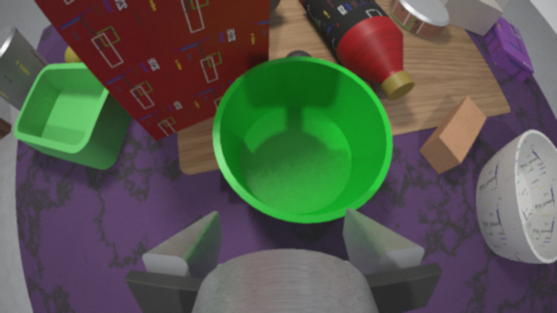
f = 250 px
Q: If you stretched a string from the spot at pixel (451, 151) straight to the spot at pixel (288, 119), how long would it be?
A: 15 cm
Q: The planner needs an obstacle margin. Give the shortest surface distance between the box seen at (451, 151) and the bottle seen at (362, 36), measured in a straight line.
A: 5 cm
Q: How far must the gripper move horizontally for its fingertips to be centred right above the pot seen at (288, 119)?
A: 6 cm
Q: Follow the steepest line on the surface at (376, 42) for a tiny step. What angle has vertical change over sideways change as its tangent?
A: 44 degrees
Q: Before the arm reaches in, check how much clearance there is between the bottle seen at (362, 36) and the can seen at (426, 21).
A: 6 cm
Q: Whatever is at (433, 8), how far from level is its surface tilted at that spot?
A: 0 degrees
